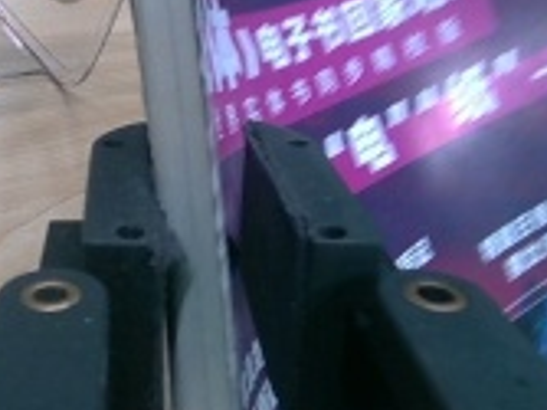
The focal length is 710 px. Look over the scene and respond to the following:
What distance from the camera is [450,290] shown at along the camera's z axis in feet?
0.255

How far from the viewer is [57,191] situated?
0.247 meters

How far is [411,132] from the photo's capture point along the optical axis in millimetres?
167

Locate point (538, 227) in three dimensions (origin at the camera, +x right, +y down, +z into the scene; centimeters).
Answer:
(6.0, 0.5, 18.2)

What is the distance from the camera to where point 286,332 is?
86mm

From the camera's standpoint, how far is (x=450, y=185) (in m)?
0.172

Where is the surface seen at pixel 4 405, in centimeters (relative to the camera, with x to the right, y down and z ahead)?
(-2.1, 1.6, 5.4)

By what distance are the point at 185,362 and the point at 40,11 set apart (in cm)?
27.7

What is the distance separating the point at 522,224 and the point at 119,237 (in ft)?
0.416

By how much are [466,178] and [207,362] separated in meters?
0.101

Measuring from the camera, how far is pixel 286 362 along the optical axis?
86mm

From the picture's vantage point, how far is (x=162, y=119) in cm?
8.8

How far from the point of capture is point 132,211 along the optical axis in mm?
82

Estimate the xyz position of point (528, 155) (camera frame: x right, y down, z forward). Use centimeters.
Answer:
(5.8, -1.2, 18.1)

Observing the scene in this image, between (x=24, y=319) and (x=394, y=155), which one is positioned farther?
(x=394, y=155)

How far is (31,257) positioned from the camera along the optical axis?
22.2cm

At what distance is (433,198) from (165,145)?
9.5 centimetres

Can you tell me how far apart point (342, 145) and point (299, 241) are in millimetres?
78

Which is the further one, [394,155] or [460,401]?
[394,155]

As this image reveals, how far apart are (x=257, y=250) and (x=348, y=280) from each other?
18 mm
